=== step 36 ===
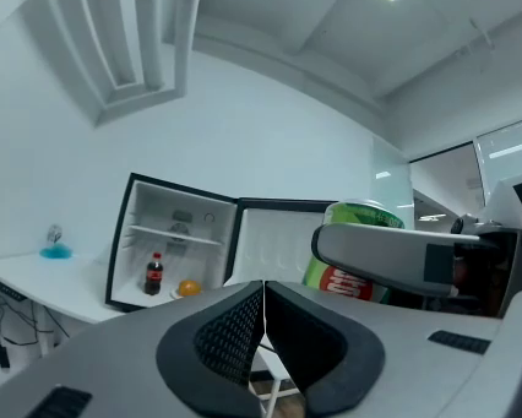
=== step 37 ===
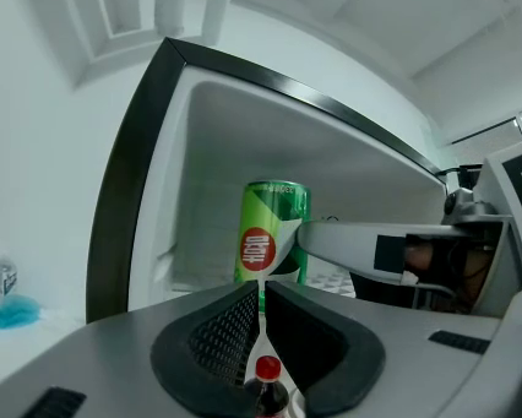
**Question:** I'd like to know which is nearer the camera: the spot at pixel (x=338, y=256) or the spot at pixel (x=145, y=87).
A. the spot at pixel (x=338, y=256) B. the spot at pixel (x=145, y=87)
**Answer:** B.

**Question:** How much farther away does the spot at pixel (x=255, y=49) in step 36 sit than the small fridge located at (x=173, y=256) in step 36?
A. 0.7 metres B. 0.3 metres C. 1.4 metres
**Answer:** A.

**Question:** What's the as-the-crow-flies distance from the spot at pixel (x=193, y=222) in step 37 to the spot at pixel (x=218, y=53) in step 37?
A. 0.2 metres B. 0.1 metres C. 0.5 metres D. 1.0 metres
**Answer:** A.

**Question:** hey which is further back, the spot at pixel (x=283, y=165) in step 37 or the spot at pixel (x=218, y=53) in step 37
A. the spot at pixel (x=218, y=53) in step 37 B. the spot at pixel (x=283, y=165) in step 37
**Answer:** B.

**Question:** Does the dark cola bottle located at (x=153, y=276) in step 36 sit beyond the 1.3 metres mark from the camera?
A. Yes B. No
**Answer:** B.

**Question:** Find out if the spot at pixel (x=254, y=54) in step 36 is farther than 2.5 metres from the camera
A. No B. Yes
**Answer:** A.

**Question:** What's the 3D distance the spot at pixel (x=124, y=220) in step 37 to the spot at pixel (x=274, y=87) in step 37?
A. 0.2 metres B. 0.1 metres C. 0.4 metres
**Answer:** B.

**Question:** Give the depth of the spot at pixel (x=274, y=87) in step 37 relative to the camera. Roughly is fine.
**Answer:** 0.1 metres

